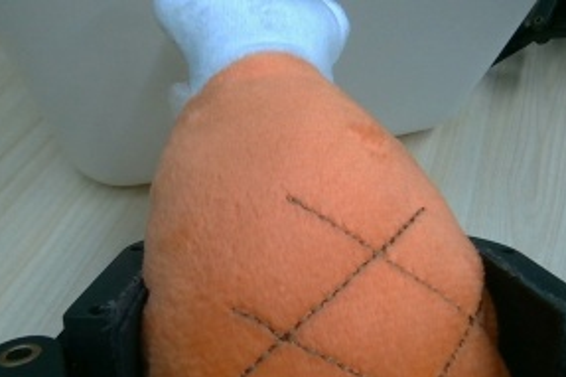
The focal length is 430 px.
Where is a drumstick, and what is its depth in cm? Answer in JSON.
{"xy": [304, 245], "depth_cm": 6.8}
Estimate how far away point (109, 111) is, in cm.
18.5
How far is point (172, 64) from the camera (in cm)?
17.2
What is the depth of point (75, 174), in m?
0.244
